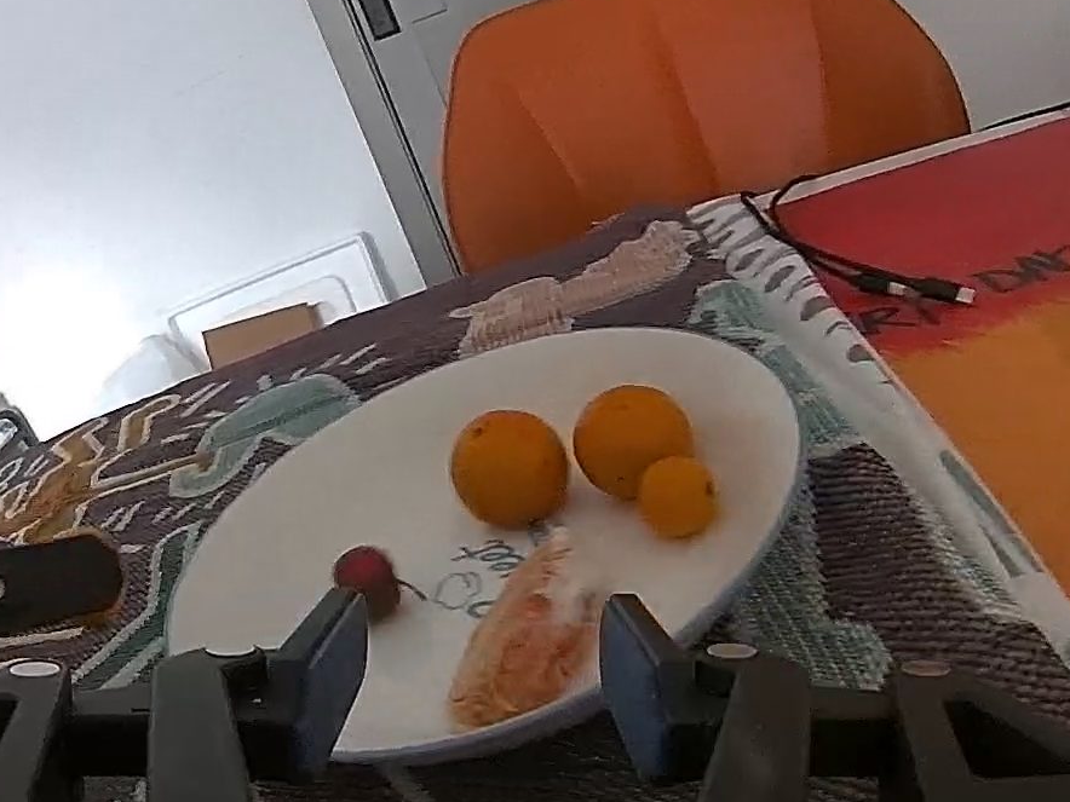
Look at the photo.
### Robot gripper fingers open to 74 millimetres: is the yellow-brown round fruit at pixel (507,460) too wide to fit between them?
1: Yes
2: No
2

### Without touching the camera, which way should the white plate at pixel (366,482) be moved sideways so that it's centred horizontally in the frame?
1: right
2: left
1

